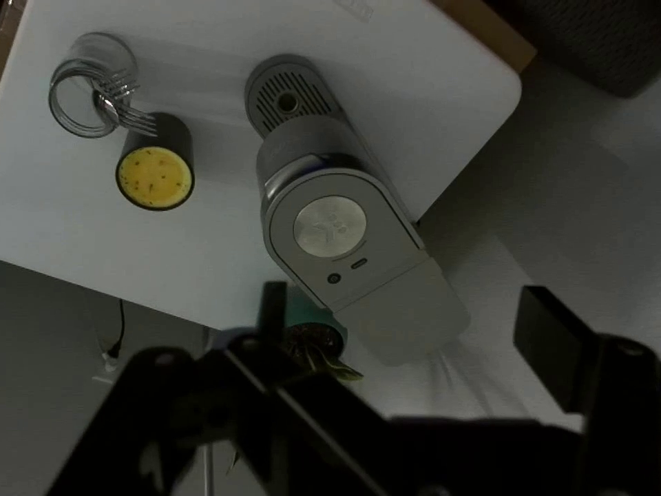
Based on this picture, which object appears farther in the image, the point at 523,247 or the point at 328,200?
the point at 523,247

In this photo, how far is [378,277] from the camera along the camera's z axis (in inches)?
19.43

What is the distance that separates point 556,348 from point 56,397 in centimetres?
126.6

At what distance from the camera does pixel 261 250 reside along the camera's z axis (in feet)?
2.78

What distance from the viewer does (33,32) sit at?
0.56m

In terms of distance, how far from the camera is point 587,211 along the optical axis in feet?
2.74

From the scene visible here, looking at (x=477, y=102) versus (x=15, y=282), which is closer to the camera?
(x=477, y=102)

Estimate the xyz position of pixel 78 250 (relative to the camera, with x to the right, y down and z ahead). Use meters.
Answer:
(-0.386, 0.004, 0.765)

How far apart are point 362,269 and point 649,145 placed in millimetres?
583

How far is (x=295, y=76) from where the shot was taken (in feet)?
2.08

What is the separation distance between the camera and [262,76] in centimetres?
62.4

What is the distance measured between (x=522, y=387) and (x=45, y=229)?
763mm

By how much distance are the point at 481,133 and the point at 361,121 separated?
189mm

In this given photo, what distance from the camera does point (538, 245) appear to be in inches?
35.11

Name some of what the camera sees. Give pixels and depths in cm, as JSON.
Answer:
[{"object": "lid", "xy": [387, 240], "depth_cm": 46.2}]

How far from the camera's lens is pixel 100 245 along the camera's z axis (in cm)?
77.2

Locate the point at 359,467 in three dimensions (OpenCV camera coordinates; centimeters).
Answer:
(0.4, 3.2, 7.4)

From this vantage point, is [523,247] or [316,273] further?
[523,247]
